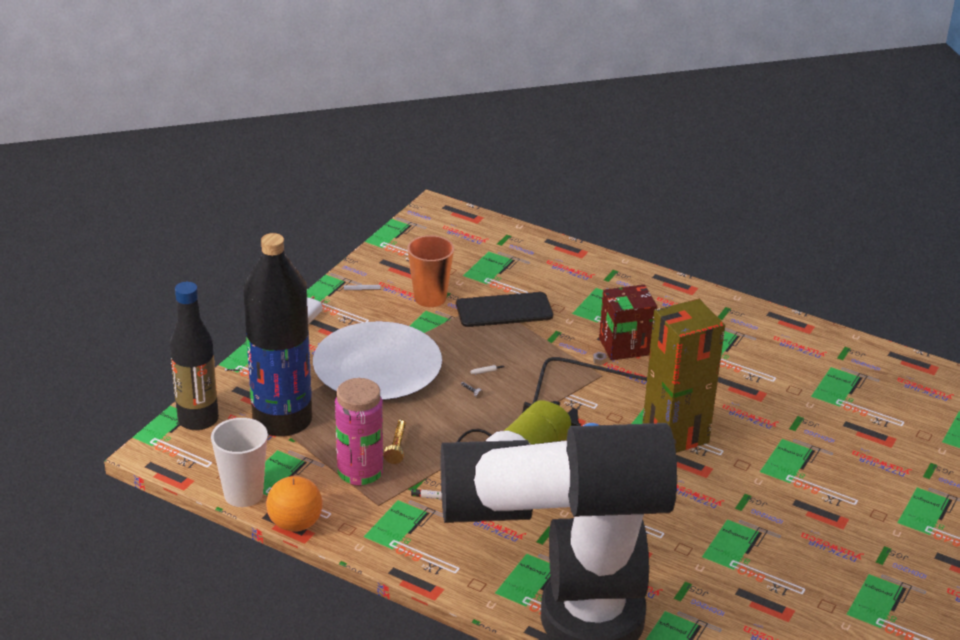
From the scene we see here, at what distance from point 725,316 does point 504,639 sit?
796 mm

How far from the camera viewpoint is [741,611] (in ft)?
7.11

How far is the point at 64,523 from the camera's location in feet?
11.84

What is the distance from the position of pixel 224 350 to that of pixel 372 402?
1926mm

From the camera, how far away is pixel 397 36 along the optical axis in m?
5.06

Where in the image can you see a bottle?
(278, 342)

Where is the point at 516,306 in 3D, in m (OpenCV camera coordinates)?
(0.059, -0.022, 2.690)

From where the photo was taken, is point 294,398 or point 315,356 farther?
point 315,356

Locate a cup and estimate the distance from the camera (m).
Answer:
(430,269), 2.646 m

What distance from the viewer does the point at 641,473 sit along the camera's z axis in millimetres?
1849

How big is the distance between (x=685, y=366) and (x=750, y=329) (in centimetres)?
37.9

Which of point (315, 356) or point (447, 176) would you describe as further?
point (447, 176)

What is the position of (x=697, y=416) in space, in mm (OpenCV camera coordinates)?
(311, 138, 2395)

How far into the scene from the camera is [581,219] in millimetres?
4658

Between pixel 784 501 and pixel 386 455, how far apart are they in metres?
0.56

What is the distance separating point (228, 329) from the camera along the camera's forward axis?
419.7 cm

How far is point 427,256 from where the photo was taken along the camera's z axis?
270.9 centimetres

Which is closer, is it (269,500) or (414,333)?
(269,500)

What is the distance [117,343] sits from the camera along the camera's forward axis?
13.575ft
